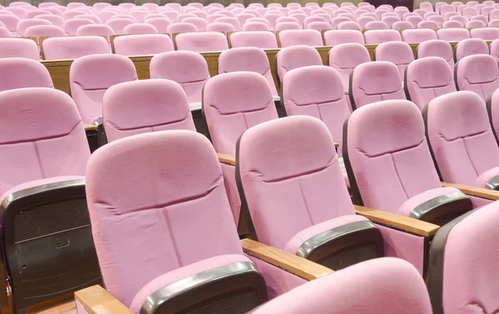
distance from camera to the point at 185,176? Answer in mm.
That's 3088 millimeters.
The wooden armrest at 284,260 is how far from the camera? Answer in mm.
2951 millimeters.
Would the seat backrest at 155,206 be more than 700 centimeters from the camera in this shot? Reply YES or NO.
NO.
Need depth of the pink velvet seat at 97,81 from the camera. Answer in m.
Roughly 4.885 meters.
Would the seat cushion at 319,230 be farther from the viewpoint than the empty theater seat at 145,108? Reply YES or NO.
NO.
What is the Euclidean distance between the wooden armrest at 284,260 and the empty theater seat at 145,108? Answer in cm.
The distance is about 151.1 centimeters.
